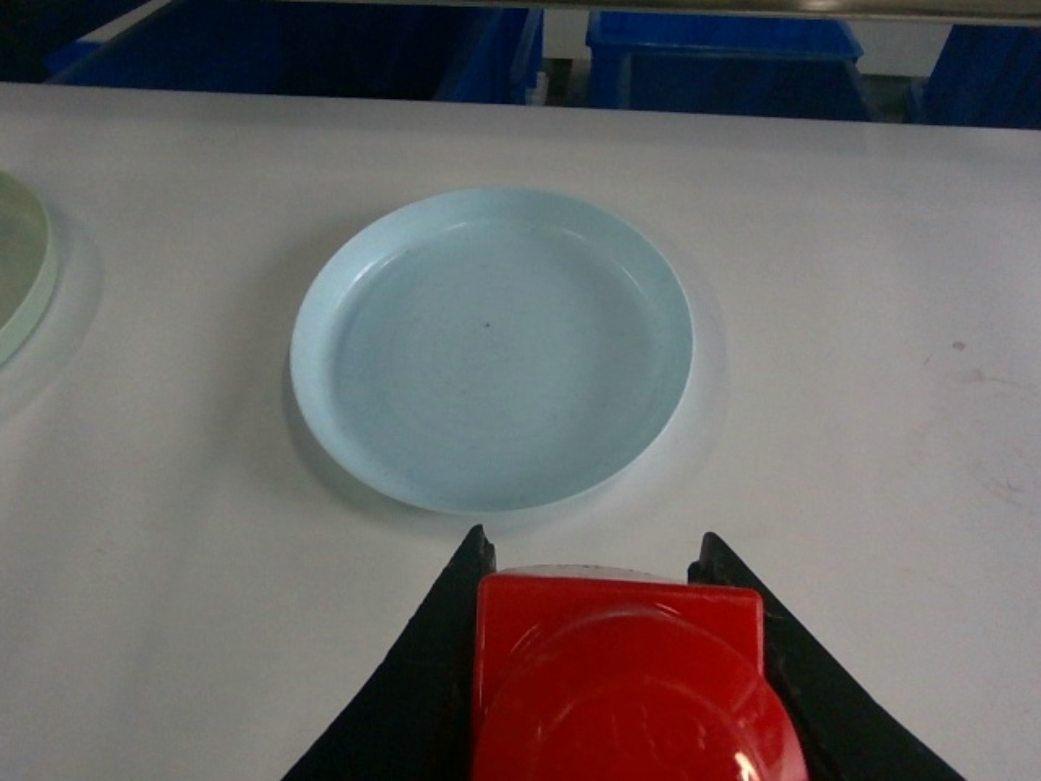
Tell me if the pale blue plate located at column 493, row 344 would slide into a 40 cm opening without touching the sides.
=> Yes.
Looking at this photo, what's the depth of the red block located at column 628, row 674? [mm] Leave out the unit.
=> 63
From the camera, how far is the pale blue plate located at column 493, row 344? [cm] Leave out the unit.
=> 31.1
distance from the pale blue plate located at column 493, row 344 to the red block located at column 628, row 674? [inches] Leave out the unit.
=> 10.1
